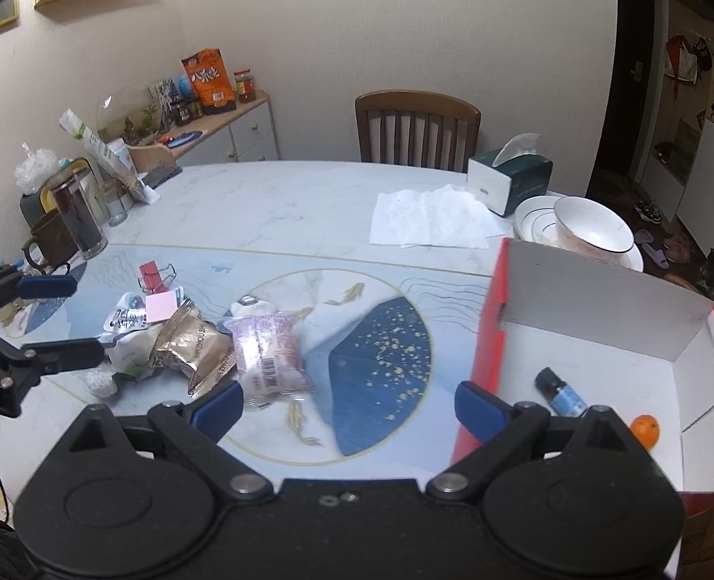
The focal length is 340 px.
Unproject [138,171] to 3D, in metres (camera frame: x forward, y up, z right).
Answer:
(0.793, 0.347, -0.620)

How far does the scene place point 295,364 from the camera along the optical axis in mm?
310

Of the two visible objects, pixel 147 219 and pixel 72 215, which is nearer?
pixel 72 215

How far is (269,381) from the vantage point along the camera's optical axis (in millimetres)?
294

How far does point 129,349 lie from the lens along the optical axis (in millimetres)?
289

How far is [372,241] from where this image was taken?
475 mm

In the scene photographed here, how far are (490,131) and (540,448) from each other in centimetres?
128.7

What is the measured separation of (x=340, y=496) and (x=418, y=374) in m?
0.281

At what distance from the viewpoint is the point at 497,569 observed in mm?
32

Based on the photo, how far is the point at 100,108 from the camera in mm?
710

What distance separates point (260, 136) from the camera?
3.901 ft

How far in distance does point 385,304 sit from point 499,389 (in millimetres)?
159

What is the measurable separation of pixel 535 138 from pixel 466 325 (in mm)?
393

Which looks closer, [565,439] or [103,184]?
[565,439]

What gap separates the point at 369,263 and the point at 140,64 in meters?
1.178

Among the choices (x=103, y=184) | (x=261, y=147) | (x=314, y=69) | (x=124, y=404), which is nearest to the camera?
(x=124, y=404)

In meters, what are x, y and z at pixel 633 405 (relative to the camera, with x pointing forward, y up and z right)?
(0.261, -0.119, 0.296)

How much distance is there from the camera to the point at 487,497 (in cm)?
4.8

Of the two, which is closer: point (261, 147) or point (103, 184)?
point (103, 184)

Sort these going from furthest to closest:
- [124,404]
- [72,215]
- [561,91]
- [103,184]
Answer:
[561,91] > [103,184] > [72,215] > [124,404]

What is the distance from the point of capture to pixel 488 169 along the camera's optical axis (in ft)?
1.581

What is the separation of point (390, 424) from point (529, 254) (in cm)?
20.2

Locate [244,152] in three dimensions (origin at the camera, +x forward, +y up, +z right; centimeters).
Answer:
(110.1, 49.3, -39.6)
